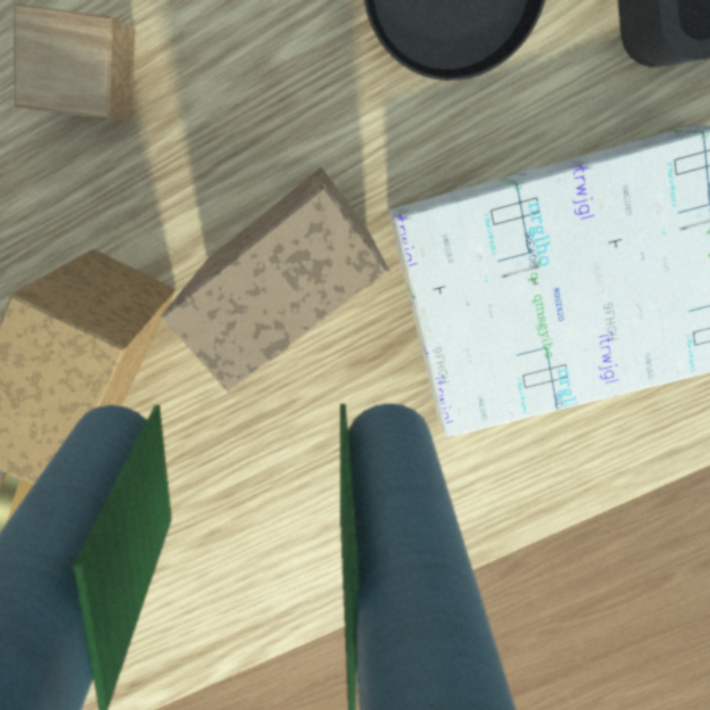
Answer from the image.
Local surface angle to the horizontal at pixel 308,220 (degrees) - 0 deg
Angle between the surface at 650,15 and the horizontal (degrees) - 90 deg
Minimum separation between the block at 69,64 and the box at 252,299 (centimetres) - 5.4 centimetres
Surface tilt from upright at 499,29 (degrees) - 90 deg
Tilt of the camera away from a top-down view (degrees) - 18 deg
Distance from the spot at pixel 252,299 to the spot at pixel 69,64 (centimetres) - 10.0 centimetres
